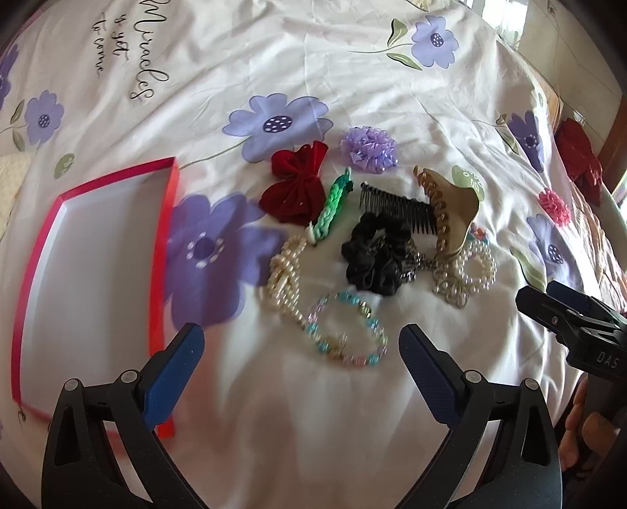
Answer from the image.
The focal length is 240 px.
Input: Depth to the black comb located at 399,206, please.
Output: Close to 24.7cm.
Input: Quick check: how far is the floral bedsheet located at 352,58 from the red-rimmed tray located at 93,250?
Output: They're about 54.7cm apart.
Input: depth from camera for the red-rimmed tray located at 93,250
Output: About 19.8cm.
Input: Could you estimate how far the floral bedsheet located at 352,58 is from the camera?
Output: Somewhere near 36.2cm.
Input: Report the depth value at the point at 334,299.
Output: About 19.5cm.
Input: Please give distance of the point at 254,441 from the black comb located at 399,206.
Output: 25.4cm
Input: From where the camera sits, does the point at 429,292 lie nearer than the point at 254,441? True or false?
Output: False.
